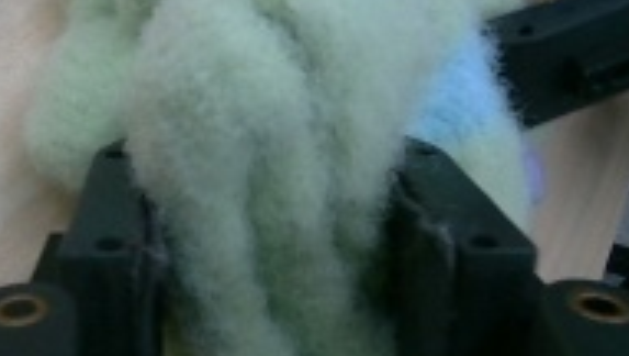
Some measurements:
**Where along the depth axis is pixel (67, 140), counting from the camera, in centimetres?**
Roughly 10.2 cm from the viewpoint.

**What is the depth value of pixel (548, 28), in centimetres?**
Looks like 12.2 cm.

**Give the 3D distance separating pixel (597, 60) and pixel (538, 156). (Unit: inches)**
Roughly 2.9 in.

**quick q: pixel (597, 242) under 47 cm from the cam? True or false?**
true

